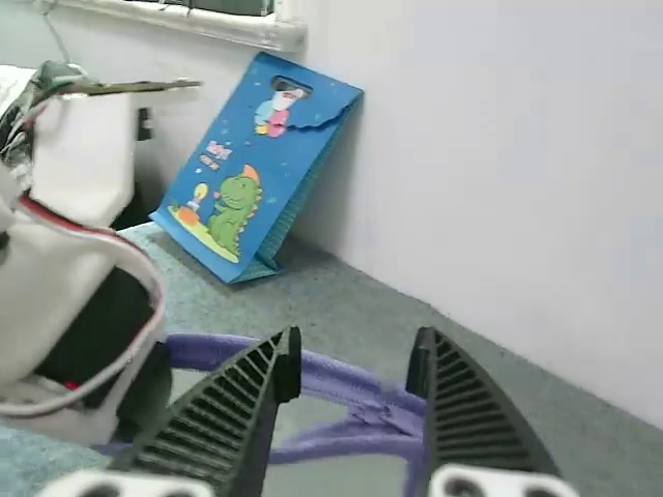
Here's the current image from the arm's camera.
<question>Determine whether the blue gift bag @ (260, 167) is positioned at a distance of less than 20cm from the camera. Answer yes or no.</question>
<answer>no</answer>
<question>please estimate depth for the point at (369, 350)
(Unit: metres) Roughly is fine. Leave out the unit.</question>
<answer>0.46</answer>
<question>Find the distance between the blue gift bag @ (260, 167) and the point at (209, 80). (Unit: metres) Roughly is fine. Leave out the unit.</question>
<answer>0.29</answer>
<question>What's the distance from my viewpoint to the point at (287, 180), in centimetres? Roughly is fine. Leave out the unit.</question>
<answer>55</answer>
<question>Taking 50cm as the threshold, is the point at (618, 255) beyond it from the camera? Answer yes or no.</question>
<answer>no</answer>
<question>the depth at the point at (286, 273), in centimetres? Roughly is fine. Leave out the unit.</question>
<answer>56</answer>
